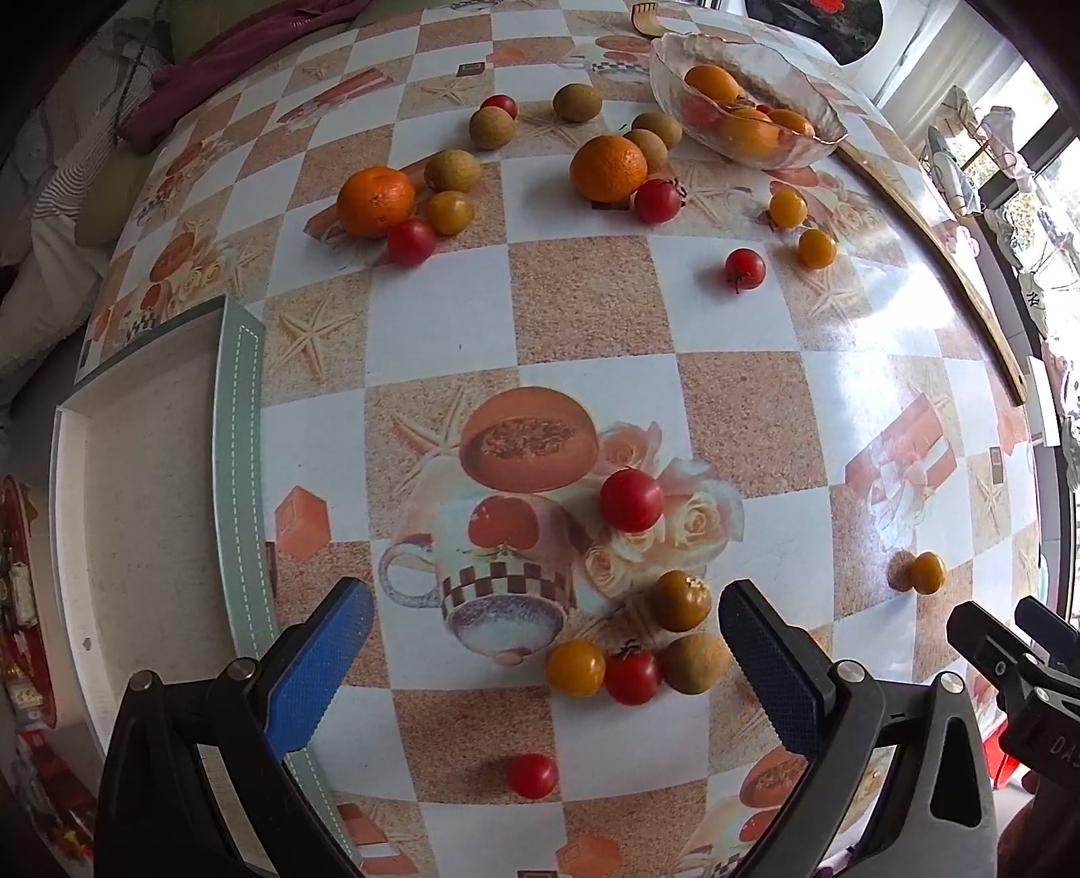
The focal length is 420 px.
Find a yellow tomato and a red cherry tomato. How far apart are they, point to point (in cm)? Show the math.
Yellow tomato: pixel (575, 662), depth: about 13.2 cm
Red cherry tomato: pixel (632, 498), depth: about 13.8 cm
Offset across the image: about 6.0 cm
Depth offset = 13.8 - 13.2 = 0.6 cm
Distance = sqrt(offset across the image^2 + depth offset^2) = sqrt(6.0^2 + 0.6^2) = 6.0 cm
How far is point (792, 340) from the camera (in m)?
0.166
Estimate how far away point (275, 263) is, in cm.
17.6
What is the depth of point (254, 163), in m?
0.192
